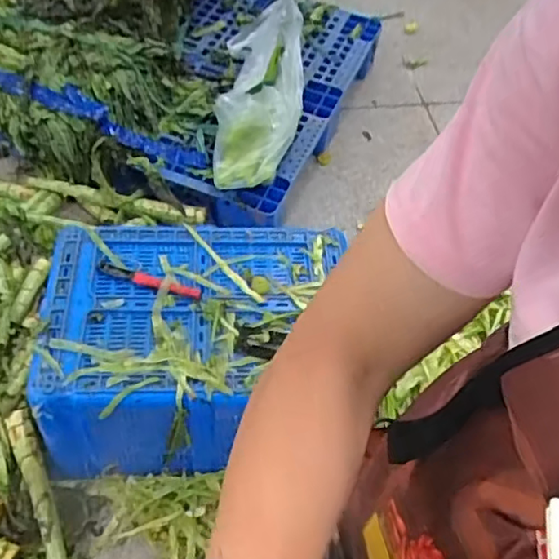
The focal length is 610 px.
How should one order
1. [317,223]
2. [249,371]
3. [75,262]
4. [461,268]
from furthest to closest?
[317,223], [75,262], [249,371], [461,268]

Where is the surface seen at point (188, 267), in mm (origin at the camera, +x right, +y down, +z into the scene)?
(-180, -24, 1184)

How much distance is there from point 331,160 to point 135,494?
44.27 inches

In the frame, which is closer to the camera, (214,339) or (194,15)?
(214,339)

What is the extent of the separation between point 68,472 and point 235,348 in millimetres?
483

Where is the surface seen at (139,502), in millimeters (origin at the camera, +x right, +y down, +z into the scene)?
(-284, 453, 1217)

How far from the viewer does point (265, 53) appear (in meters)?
1.65

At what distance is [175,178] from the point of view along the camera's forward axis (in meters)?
1.62

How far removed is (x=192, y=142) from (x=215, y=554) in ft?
4.81

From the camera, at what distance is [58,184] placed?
1675 millimetres

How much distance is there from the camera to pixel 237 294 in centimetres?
116.0

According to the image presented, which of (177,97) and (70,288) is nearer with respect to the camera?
(70,288)

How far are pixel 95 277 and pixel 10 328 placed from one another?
1.250ft

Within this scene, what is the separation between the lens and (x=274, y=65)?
1.64m

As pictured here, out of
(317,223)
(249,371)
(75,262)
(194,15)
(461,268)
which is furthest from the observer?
(194,15)

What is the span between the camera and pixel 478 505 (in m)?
0.35

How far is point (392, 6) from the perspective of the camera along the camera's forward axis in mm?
2418

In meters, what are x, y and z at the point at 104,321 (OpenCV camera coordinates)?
(-0.324, 0.078, 1.106)

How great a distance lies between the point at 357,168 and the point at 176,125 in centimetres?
57.0

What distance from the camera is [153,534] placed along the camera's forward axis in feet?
3.98

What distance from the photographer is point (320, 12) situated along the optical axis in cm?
209.9

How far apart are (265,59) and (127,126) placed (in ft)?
1.37

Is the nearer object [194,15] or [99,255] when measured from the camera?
[99,255]
